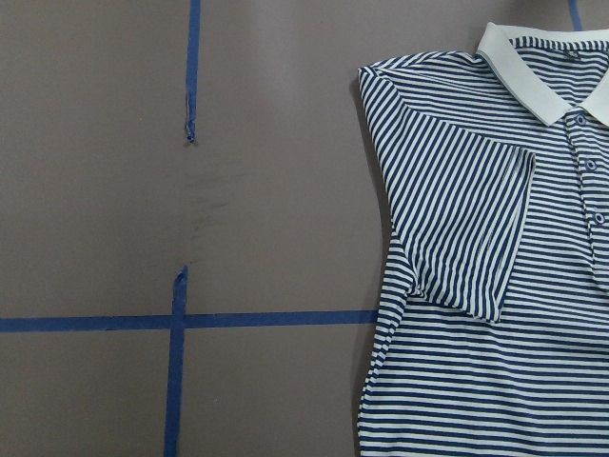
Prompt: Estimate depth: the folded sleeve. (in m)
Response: 0.372

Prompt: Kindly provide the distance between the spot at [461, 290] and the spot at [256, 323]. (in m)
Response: 0.160

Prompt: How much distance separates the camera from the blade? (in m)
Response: Blade not found

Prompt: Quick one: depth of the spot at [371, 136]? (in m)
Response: 0.398

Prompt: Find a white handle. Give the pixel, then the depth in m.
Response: No white handle in view

